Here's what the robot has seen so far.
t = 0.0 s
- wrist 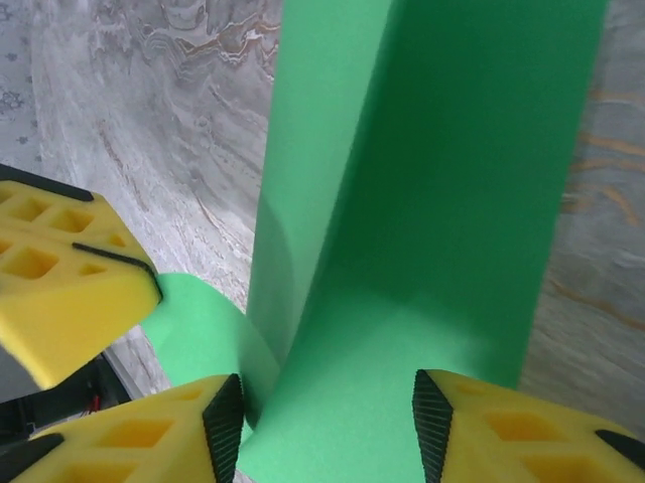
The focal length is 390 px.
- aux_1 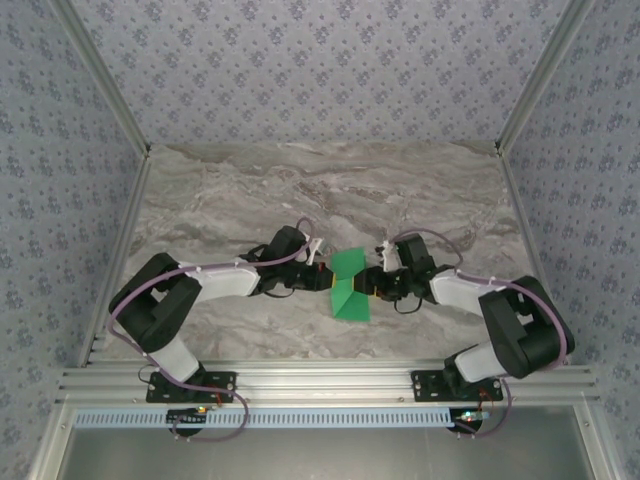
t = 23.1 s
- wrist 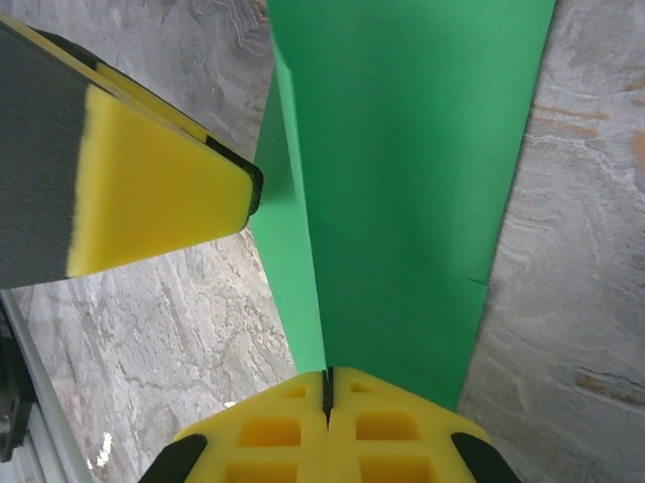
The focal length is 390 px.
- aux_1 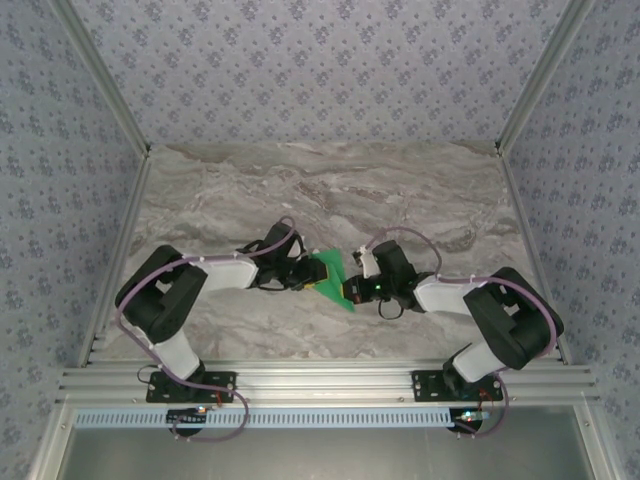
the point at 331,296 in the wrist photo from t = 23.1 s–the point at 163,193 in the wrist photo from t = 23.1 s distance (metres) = 0.050
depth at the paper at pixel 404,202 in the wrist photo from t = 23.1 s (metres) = 0.103
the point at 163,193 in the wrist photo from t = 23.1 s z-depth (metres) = 0.079
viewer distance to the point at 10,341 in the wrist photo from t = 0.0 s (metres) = 0.097
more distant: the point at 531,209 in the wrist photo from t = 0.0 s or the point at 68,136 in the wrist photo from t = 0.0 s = point at 68,136 in the wrist photo from t = 0.0 s
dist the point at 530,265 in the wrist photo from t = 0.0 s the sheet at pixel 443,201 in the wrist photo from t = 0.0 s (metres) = 0.024
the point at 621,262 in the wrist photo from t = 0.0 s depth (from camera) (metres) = 0.074
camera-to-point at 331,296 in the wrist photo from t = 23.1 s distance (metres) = 0.107
